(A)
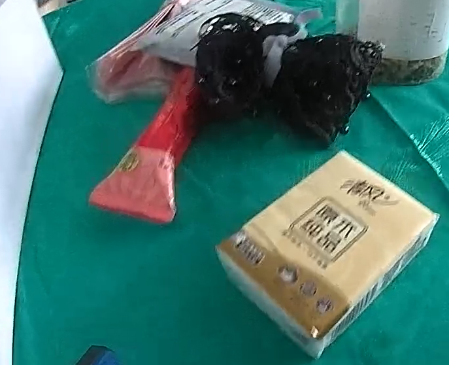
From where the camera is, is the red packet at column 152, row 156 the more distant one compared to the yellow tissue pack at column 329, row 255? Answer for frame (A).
Yes
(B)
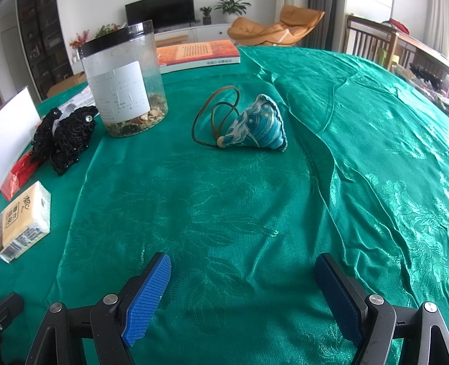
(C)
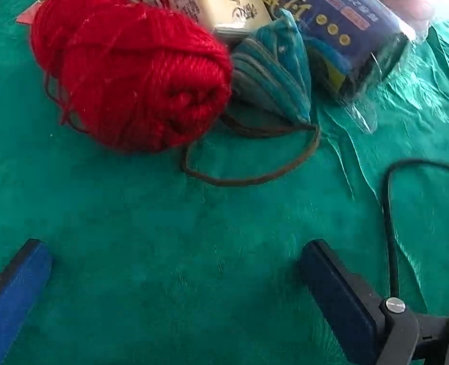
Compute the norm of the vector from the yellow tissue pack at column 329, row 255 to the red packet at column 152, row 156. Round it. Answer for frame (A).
Approximately 4 inches.
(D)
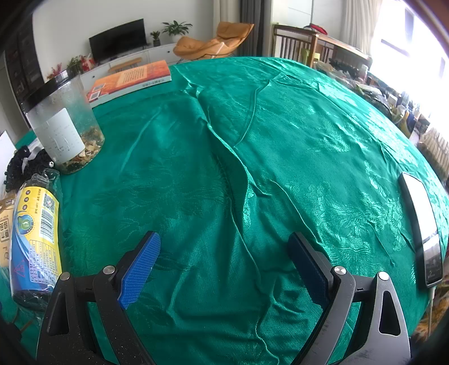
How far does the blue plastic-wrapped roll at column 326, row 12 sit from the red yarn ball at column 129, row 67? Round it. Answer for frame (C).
Somewhere around 5 inches.
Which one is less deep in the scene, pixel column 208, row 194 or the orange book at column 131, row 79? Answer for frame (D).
Pixel column 208, row 194 is the nearer one.
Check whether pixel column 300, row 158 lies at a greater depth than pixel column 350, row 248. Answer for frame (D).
Yes
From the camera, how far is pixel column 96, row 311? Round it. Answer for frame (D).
It's about 3 inches away.
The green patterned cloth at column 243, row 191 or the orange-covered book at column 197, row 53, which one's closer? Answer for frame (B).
The green patterned cloth, by the look of it.
